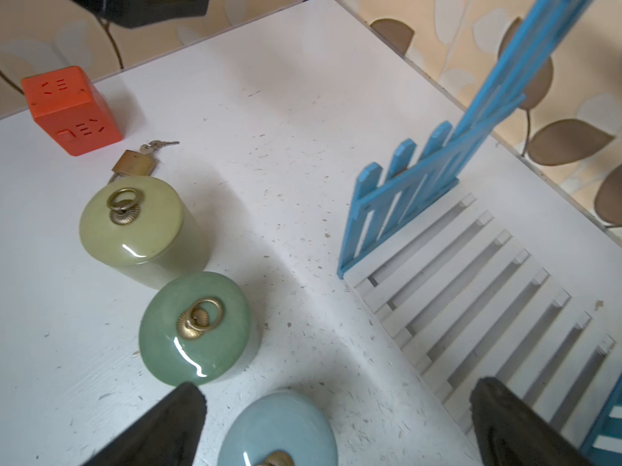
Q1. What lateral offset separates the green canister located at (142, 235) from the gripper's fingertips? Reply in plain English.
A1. The lateral offset of the green canister located at (142, 235) from the gripper fingertips is 0.160 meters left.

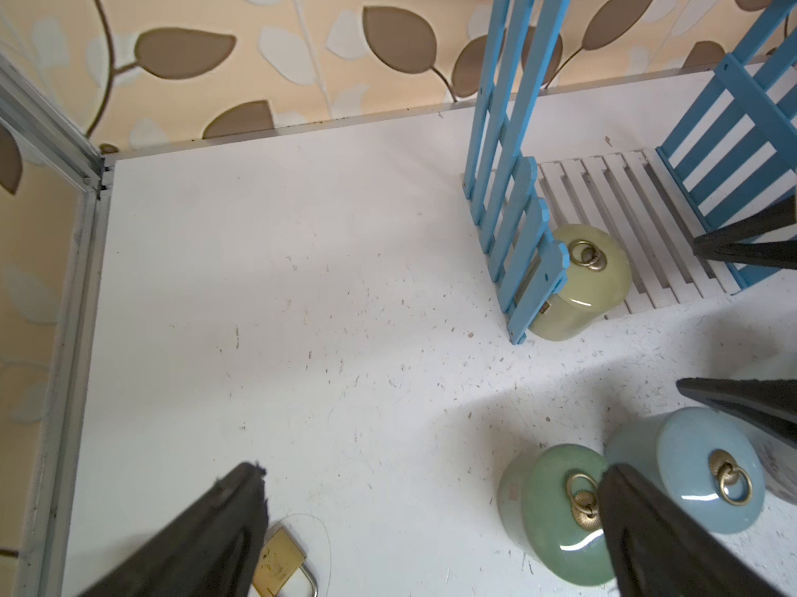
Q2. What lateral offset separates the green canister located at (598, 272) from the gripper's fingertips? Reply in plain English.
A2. The lateral offset of the green canister located at (598, 272) from the gripper fingertips is 0.134 meters right.

